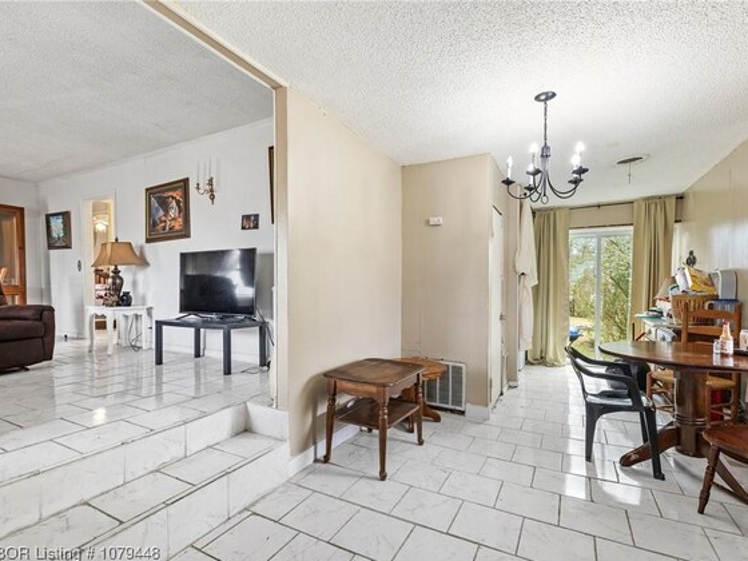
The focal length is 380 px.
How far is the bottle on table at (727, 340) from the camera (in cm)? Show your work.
Opposite edges: (726, 321), (727, 355)
Actual span ≈ 23.4 cm
Span in pixels = sqrt((727 - 726)^2 + (355 - 321)^2) = 34 px
Distance = focal length * actual span / span in pixels = 380 * 23.4 / 34 = 261.5 cm
